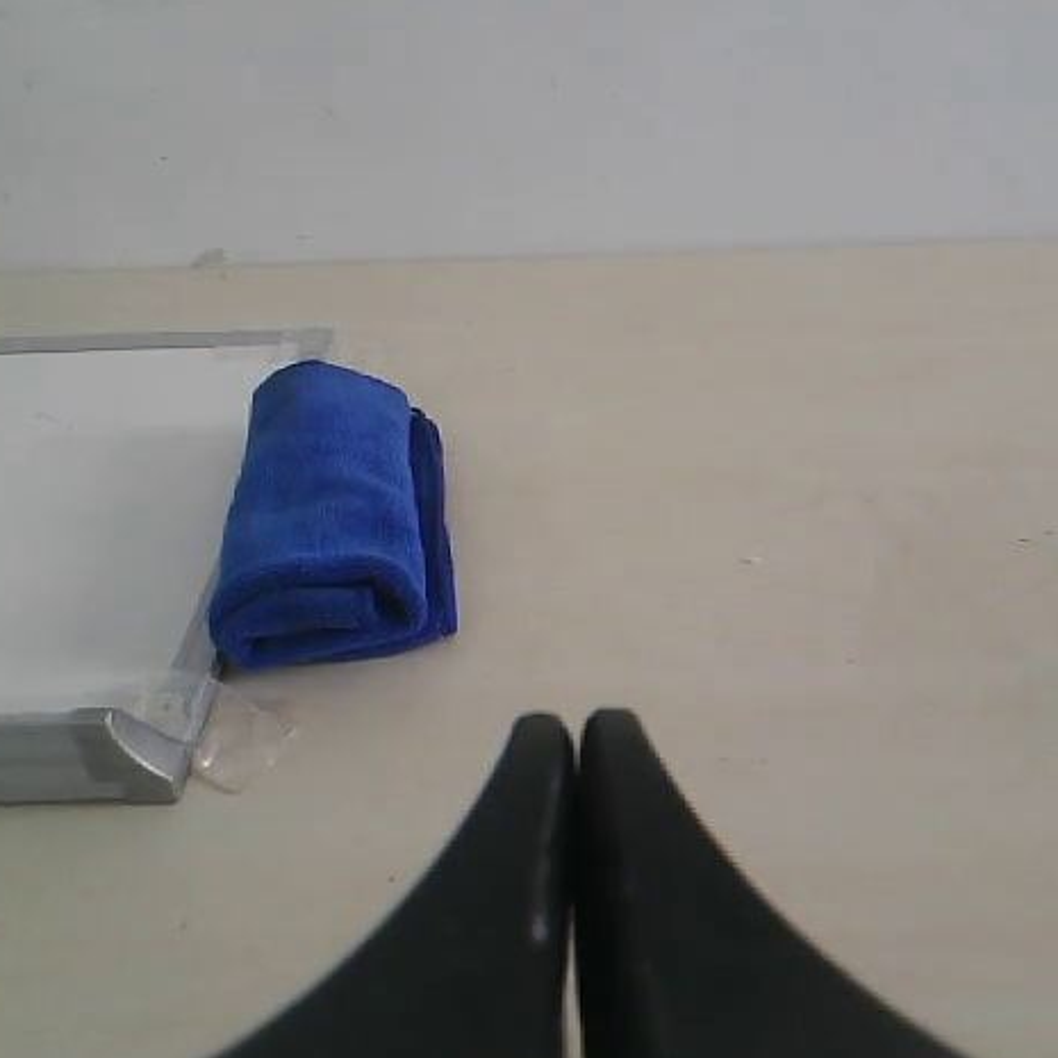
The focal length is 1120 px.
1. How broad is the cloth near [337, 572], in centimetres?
8.2 cm.
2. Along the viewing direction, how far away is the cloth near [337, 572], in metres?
0.370 m.
